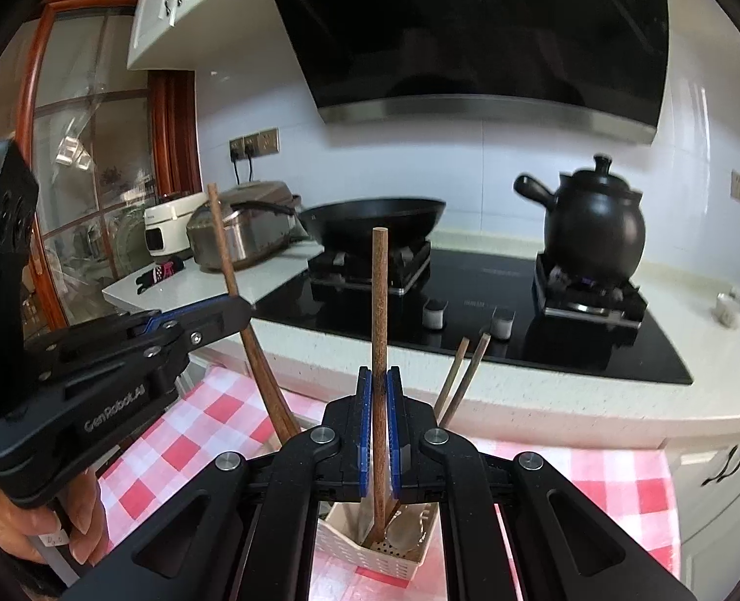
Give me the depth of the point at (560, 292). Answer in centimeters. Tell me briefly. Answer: The point at (560, 292) has a depth from the camera of 44.0 centimeters.
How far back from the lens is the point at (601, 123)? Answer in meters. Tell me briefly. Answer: The point at (601, 123) lies at roughly 0.464 meters from the camera.
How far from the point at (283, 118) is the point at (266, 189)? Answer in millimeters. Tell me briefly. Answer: The distance separating the point at (266, 189) and the point at (283, 118) is roughly 332 millimeters.
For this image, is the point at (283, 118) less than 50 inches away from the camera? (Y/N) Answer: Y
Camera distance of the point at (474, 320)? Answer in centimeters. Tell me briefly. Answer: The point at (474, 320) lies at roughly 46.4 centimeters from the camera.
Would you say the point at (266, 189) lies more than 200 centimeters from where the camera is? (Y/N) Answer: N
